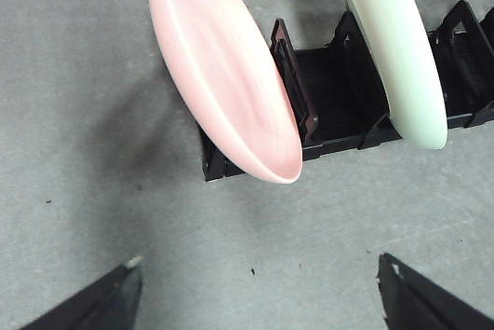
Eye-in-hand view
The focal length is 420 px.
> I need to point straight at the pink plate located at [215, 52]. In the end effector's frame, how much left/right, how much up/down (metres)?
Aligning the claw with the pink plate located at [215, 52] in the gripper frame takes 0.04 metres to the left and 0.04 metres up.
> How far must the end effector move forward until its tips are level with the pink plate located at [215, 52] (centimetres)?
Depth-wise, along the approach, the pink plate located at [215, 52] lies in front of the fingers by 22 centimetres.
